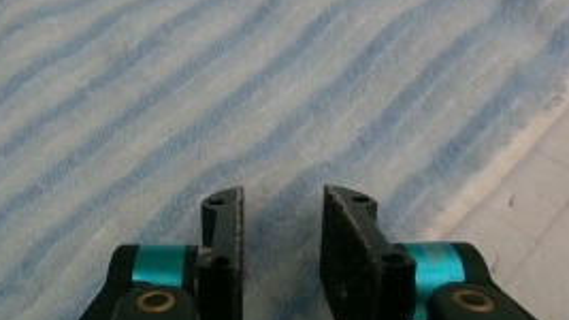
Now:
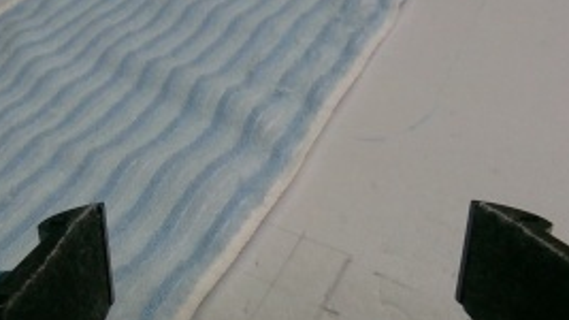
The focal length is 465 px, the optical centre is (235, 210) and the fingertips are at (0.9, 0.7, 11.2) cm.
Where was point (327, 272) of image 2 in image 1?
out of view
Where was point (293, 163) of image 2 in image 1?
out of view
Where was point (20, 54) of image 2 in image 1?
out of view
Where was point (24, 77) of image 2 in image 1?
out of view
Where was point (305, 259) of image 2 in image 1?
out of view
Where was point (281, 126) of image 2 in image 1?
out of view
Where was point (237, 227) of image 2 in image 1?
[506, 138]
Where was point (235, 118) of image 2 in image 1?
out of view
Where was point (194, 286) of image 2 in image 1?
[438, 215]
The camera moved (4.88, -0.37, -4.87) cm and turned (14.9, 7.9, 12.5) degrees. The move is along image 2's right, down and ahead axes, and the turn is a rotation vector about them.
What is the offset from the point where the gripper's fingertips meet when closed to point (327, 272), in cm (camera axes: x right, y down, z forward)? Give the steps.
In image 1: out of view, so can't triangulate
Depth by eye ≈ 16.8 cm
Right of the camera = (x − centre x) × depth / focal length = (327 − 235) × 16.8 / 465 = 3.3 cm
Down from the camera = (y − centre y) × depth / focal length = (272 − 210) × 16.8 / 465 = 2.2 cm
From the fingertips = (right, down, depth) − fingertips = (3.3, 2.2, 16.8) − (0.9, 0.7, 11.2) = (2.4, 1.5, 5.6) cm
Would the fingertips close on that exact spot? no
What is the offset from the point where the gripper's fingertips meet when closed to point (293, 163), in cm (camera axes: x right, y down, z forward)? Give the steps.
In image 1: out of view, so can't triangulate
Depth by eye ≈ 20.6 cm
Right of the camera = (x − centre x) × depth / focal length = (293 − 235) × 20.6 / 465 = 2.6 cm
Down from the camera = (y − centre y) × depth / focal length = (163 − 210) × 20.6 / 465 = -2.1 cm
From the fingertips = (right, down, depth) − fingertips = (2.6, -2.1, 20.6) − (0.9, 0.7, 11.2) = (1.7, -2.8, 9.4) cm
Would the fingertips close on that exact spot? no
